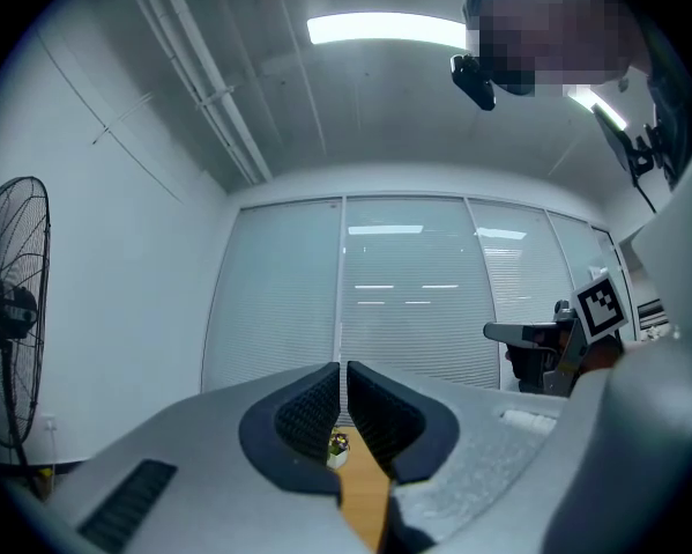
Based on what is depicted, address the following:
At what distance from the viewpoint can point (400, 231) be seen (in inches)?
51.78

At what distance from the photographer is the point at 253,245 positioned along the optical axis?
4.730 ft

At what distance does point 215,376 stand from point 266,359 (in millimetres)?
512

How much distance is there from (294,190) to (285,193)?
0.294ft

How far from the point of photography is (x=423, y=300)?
43.90 inches

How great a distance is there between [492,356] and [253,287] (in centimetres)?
182.1

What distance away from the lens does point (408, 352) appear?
1.014 meters

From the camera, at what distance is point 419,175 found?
1.514 metres

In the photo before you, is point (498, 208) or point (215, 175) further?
point (215, 175)

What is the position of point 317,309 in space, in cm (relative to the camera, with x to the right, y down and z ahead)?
(-19.8, 22.3, 117.8)

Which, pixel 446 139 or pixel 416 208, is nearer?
pixel 416 208

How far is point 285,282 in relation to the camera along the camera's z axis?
4.189ft

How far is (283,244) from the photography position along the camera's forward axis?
140.0 cm

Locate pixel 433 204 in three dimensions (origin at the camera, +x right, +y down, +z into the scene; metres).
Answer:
(0.776, -0.642, 1.379)

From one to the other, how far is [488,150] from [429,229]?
5.880ft

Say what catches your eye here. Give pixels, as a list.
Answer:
- distant flower pot (336, 444)

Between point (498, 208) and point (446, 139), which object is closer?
point (498, 208)

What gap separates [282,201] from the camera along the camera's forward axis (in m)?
1.562
